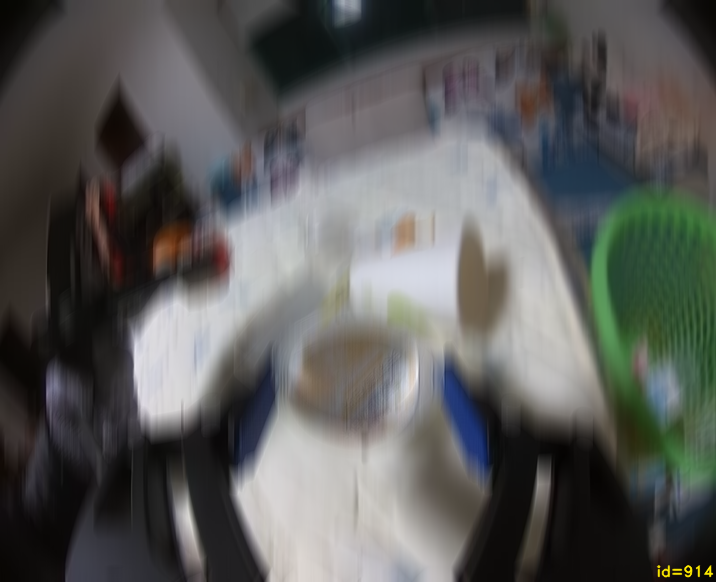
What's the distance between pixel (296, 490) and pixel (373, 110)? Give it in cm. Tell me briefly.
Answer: Approximately 122.3 cm.
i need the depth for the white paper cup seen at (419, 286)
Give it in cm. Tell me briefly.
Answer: About 15.4 cm.
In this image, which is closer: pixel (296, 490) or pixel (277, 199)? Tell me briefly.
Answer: Pixel (296, 490).
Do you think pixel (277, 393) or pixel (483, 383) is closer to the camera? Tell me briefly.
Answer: Going with pixel (277, 393).
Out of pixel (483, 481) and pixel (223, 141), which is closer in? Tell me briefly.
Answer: It's pixel (483, 481).
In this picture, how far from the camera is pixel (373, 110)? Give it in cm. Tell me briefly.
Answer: I'd say 98.5 cm.
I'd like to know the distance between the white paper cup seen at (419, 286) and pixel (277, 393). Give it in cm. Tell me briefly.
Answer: Just about 9.4 cm.
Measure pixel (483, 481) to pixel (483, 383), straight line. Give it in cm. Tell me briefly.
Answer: Looks like 6.0 cm.
